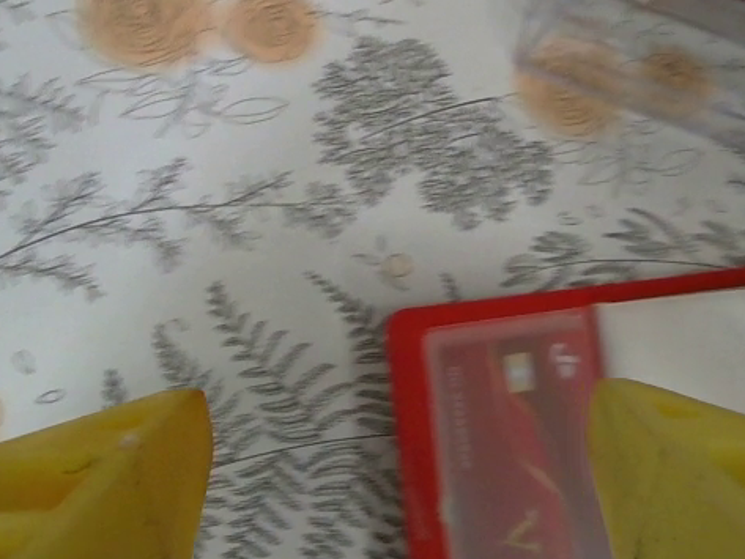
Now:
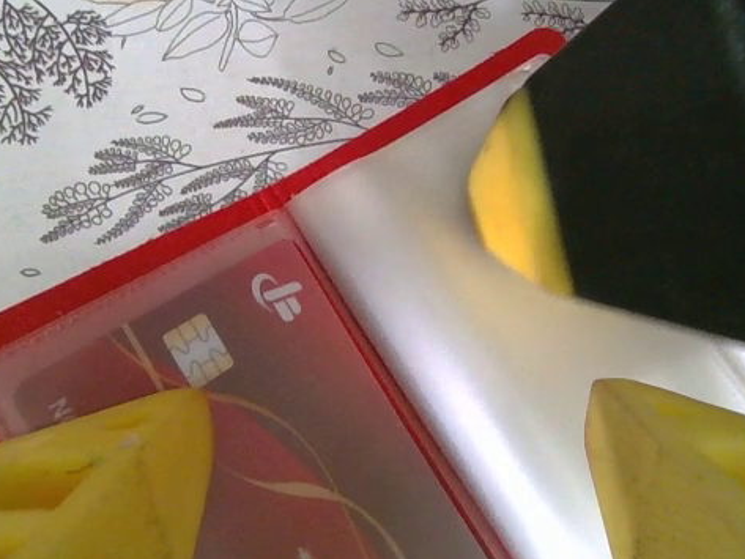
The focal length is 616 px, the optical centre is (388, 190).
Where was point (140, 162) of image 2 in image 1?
[560, 249]
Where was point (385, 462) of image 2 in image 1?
hidden
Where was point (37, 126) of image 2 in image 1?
[506, 212]
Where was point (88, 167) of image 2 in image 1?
[531, 245]
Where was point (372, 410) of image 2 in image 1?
hidden
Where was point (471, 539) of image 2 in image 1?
hidden
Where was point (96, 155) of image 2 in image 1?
[536, 238]
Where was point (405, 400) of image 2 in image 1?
hidden
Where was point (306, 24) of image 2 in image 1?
[667, 177]
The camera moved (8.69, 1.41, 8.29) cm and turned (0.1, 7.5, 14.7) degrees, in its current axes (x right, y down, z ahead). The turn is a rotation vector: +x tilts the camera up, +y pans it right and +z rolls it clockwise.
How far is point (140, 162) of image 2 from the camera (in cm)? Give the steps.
Match in image 1: (560, 249)
Lens distortion: small
Corrected for the turn = (560, 249) rotated by (-0.1, -7.5, -14.7) degrees = (486, 214)
Disparity in x = 486 - 140 = 346 px
Pixels from centre = 486 - 388 = 98 px
Depth = (focal length * move right - pixels from centre * move ahead) / disparity = (616 * 8.69 - 98 * 8.29) / 346 = (5353.04 - 812.42) / 346 = 4540.62 / 346 = 13.1 cm
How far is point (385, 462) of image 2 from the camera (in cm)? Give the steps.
Match in image 1: hidden, so can't triangulate
Depth by eye ≈ 11.9 cm
